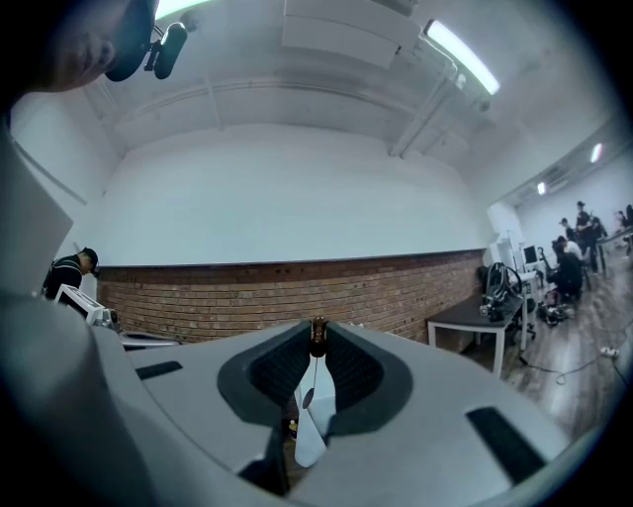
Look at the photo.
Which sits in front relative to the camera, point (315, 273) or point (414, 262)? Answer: It's point (315, 273).
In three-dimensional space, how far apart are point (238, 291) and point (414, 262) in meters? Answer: Close to 1.69 metres.
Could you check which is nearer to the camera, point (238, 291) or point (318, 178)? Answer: Point (238, 291) is closest.
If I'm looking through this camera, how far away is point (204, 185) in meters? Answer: The camera is 1.08 metres from point (204, 185).
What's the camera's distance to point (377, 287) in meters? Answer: It's about 1.27 metres away.
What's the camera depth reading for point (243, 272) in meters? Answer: Depth: 1.10 metres.
